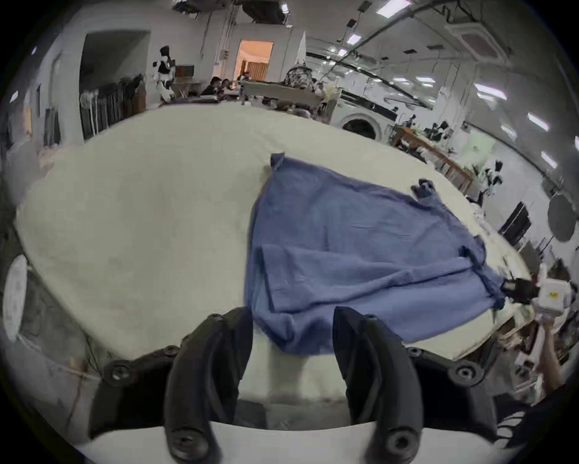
How much is the distance from the spot at pixel (328, 93) to the spot at pixel (271, 86) in centimetres?
Answer: Approximately 52 cm
Give an estimate of the distance between the spot at pixel (307, 82) and the spot at pixel (277, 81). Use centimetres.
Answer: Approximately 28 cm
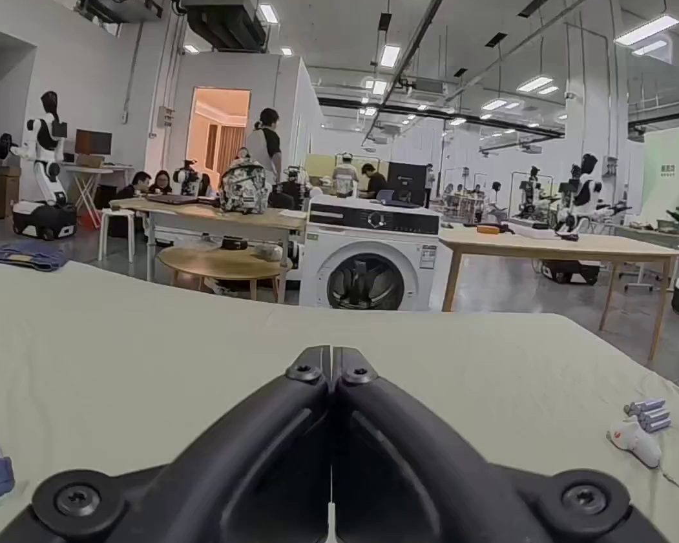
How much is the distance from the spot at pixel (355, 8) to the spot at pixel (487, 382) in centimetres?
Answer: Approximately 891 cm
Give an estimate of the distance between the spot at pixel (18, 74) and the spot at pixel (98, 113). Use centimetres.
Answer: Approximately 163 cm
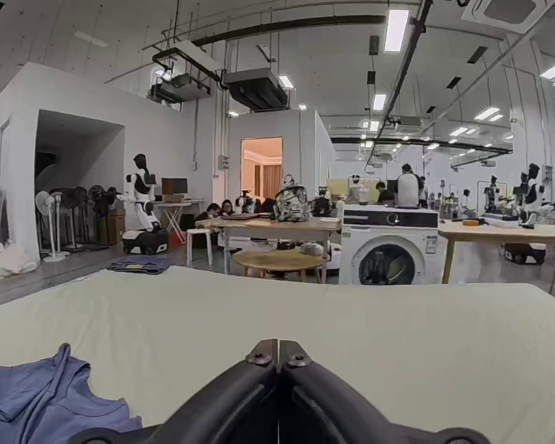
How much is the distance from the spot at pixel (216, 103) to the spot at pixel (132, 399) in centimetres?
Answer: Approximately 680 cm
Give an estimate of the distance between the spot at pixel (109, 182) and the spot at pixel (162, 274). Use centimetres.
Answer: Approximately 478 cm
